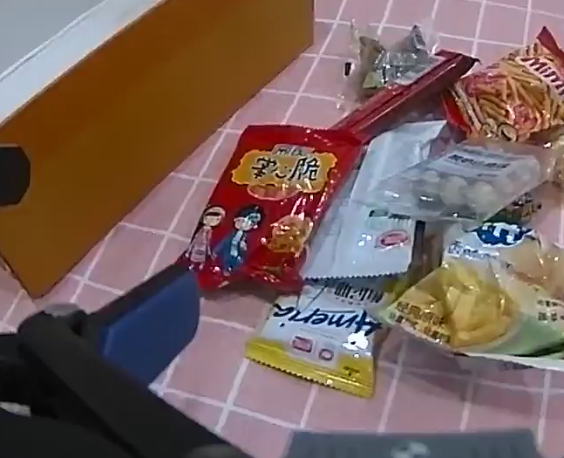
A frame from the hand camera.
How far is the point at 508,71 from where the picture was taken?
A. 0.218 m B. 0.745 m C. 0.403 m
C.

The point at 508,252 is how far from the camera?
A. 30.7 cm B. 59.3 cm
A.

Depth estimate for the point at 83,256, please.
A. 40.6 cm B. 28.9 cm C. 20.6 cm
A.

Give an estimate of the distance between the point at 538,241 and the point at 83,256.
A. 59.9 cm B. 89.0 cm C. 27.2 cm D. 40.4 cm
C.

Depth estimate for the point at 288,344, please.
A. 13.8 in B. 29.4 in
A.

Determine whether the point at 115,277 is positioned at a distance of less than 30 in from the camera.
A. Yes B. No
A.

